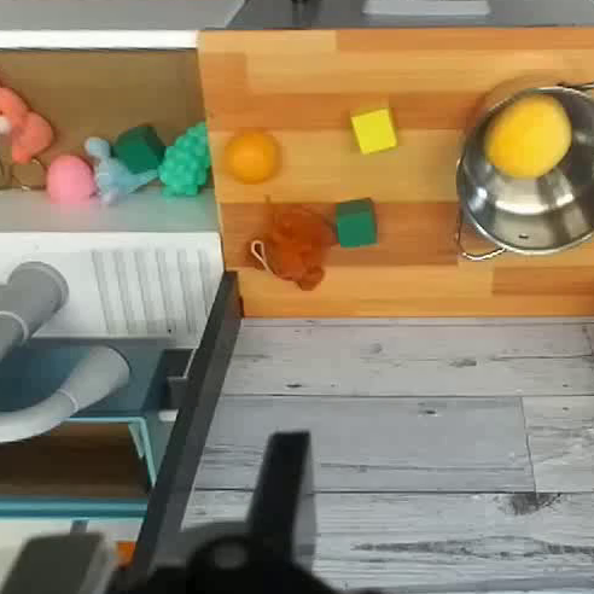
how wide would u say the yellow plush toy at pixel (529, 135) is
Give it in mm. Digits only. 65
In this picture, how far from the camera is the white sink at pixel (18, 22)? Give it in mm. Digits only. 698
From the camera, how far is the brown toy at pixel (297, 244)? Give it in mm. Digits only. 719
